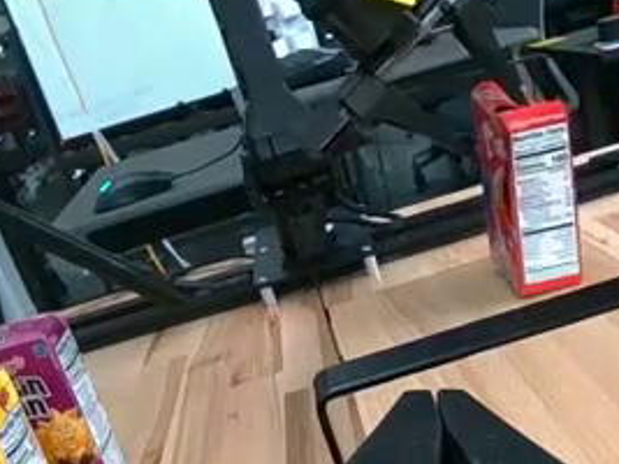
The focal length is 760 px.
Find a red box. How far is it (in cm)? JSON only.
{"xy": [520, 128], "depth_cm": 44.7}
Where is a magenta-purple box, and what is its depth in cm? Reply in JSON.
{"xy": [28, 346], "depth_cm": 42.8}
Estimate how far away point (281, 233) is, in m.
0.76
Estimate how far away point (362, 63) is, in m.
0.46
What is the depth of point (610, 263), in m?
0.61
